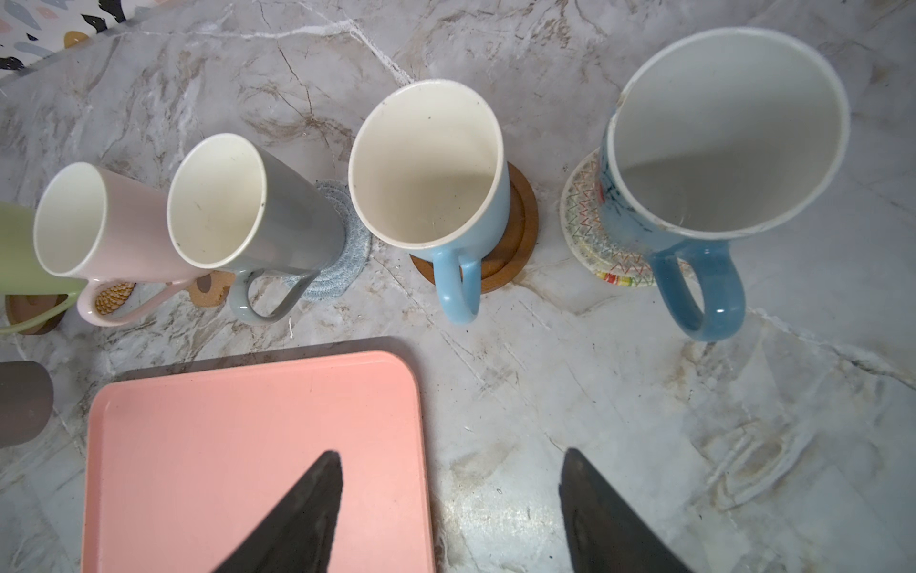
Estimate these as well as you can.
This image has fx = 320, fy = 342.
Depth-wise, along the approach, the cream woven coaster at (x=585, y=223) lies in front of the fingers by 16.9 cm.
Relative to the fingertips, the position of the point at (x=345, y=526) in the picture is lower.
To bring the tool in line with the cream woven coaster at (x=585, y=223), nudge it right.
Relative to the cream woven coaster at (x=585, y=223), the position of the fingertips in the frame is lower.
